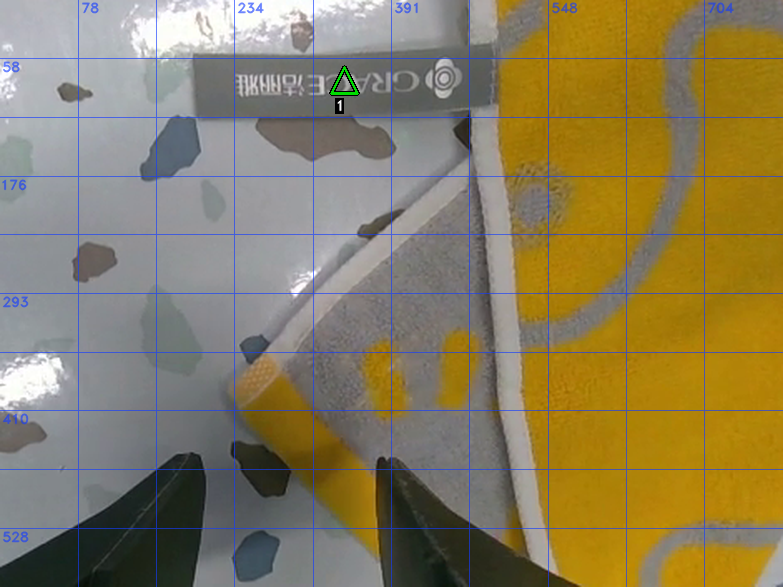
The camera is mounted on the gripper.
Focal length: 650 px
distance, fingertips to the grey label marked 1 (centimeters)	8.7
